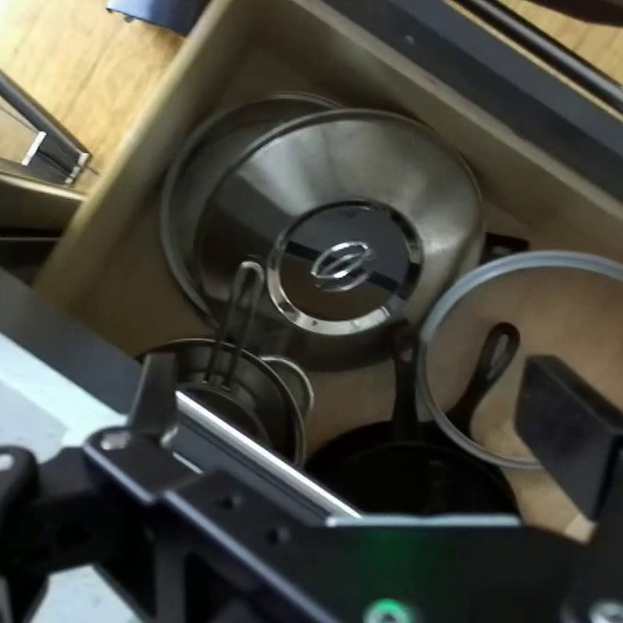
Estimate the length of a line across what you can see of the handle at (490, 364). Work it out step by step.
Real size ≈ 13.2 cm
Edges: (458, 428), (511, 324)
Size in pixels = sqrt((511 - 458)^2 + (428 - 324)^2) = 117 px
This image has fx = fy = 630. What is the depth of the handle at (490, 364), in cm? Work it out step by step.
Depth = focal length * real size / size in pixels = 630 * 13.2 / 117 = 71.1 cm
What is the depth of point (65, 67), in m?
1.163
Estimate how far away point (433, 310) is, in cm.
67.6
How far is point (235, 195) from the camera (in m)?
0.620
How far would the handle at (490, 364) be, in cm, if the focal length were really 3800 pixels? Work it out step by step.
Depth = focal length * real size / size in pixels = 3800 * 13.2 / 117 = 428.7 cm
